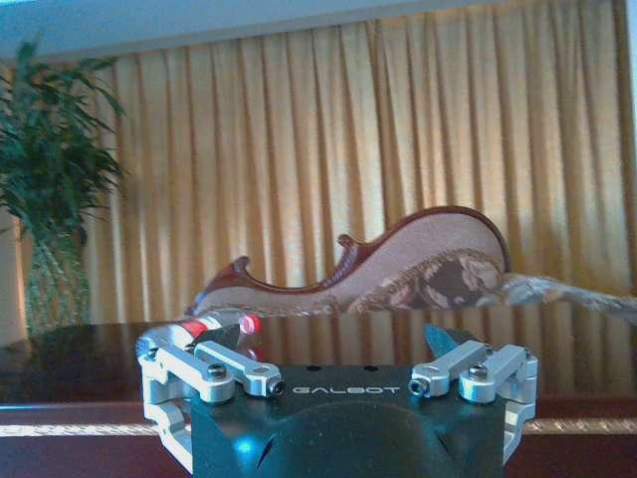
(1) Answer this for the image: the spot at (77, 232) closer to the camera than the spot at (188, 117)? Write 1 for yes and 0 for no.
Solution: 1
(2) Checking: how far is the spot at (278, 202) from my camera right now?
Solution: 2.62 m
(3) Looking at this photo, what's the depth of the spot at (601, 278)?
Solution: 2.42 m
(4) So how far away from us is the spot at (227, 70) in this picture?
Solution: 2.64 m
